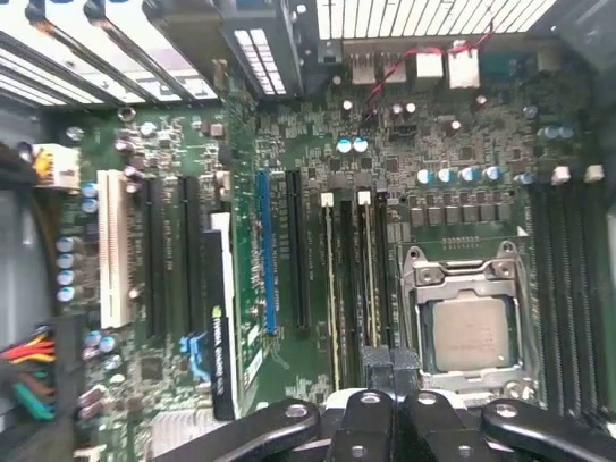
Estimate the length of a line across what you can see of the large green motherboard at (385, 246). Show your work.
Real size ≈ 31.0 cm
Opposite edges: (74, 280), (600, 223)
Apparent size = √((600 - 74)² + (280 - 223)²) = 529 px
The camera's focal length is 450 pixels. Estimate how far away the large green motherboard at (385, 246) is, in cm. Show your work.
Distance = focal length · real size / apparent size = 450 · 31.0 / 529 = 26.4 cm
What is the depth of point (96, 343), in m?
0.245
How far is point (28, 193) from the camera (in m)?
0.236
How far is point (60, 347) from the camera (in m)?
0.231
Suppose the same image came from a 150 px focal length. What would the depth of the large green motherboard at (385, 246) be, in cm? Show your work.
Distance = focal length · real size / apparent size = 150 · 31.0 / 529 = 8.8 cm
